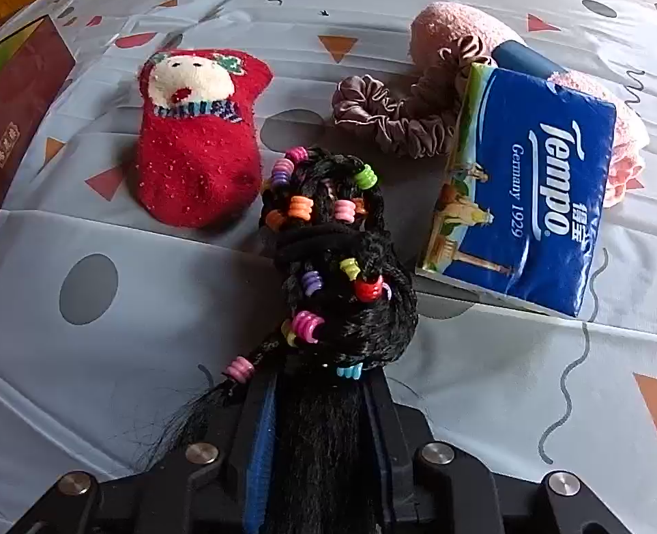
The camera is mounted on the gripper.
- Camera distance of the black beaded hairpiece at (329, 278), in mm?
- Approximately 109 millimeters
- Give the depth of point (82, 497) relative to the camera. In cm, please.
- Approximately 5.9 centimeters
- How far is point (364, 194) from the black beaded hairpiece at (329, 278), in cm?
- Approximately 3.7 centimeters
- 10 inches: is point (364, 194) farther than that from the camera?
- No
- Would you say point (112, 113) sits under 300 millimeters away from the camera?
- Yes
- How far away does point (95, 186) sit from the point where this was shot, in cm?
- Approximately 18.3 centimeters
